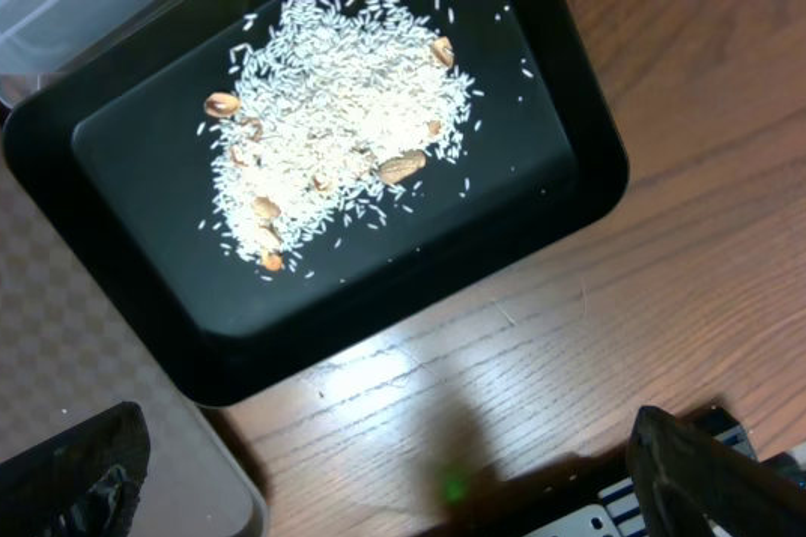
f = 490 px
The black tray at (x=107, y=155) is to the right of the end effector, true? No.
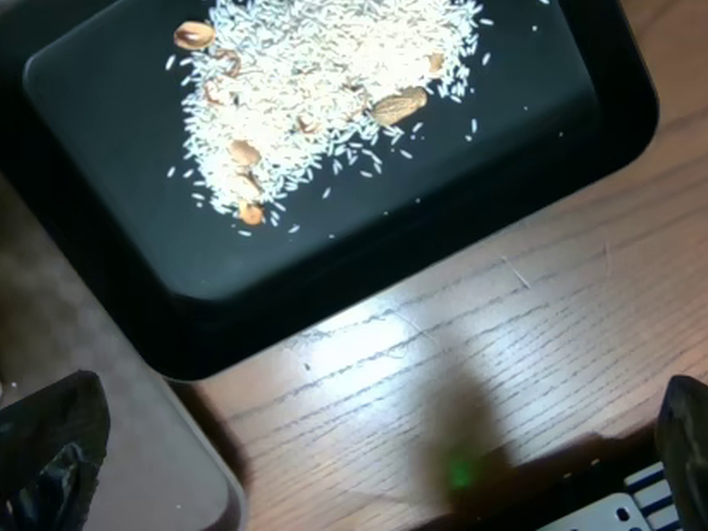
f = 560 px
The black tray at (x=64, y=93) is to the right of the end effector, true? No.
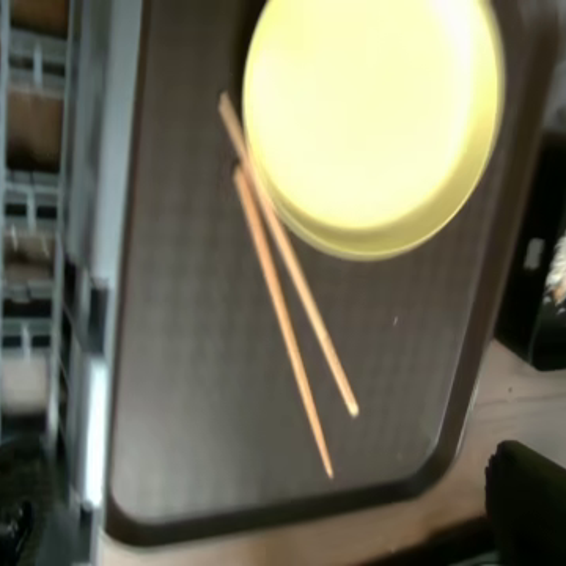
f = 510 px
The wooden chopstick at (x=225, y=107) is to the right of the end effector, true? No.
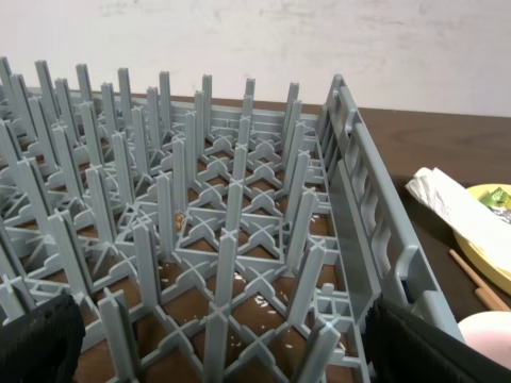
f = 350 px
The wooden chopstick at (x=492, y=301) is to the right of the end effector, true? Yes.
